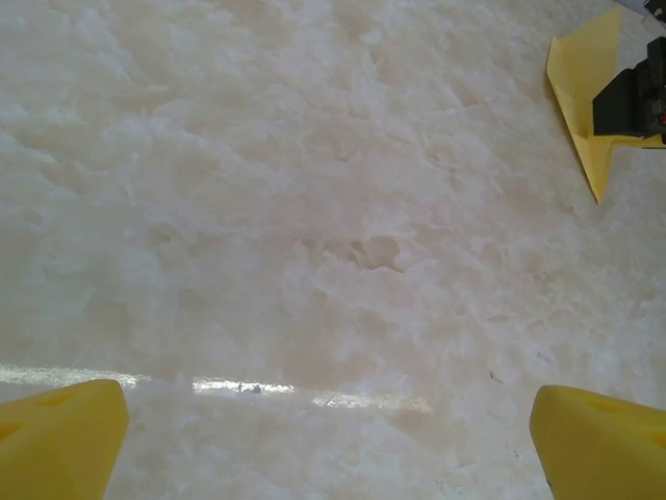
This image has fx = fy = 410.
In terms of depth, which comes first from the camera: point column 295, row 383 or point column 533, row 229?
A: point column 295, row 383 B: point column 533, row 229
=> A
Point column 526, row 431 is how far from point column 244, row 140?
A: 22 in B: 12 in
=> B
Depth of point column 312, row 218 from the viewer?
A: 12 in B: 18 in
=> A
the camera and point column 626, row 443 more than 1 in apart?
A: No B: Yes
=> B
